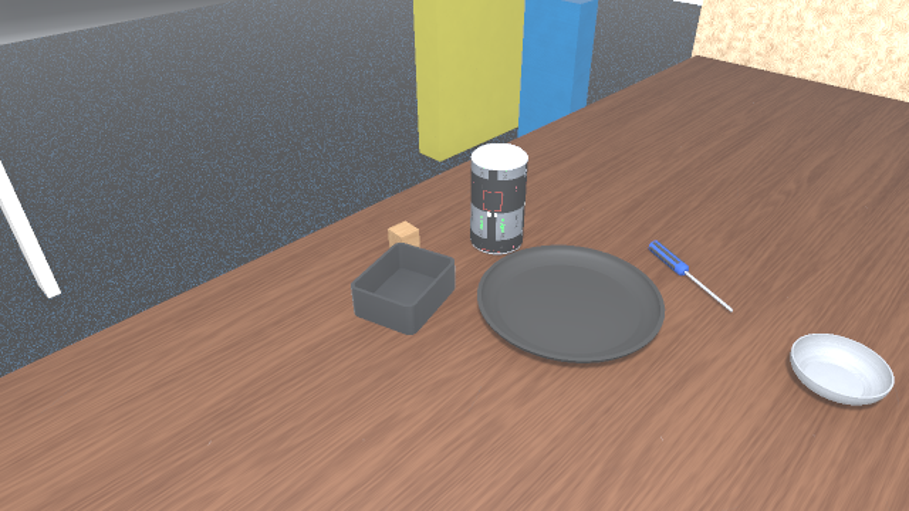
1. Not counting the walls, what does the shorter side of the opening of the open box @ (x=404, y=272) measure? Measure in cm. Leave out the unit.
7
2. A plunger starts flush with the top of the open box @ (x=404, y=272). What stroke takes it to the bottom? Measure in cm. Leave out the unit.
3
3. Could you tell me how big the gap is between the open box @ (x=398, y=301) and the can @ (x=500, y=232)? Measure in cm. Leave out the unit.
7
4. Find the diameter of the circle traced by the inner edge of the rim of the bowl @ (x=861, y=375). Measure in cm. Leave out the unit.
8
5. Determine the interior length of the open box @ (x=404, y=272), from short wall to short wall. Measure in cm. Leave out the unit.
9
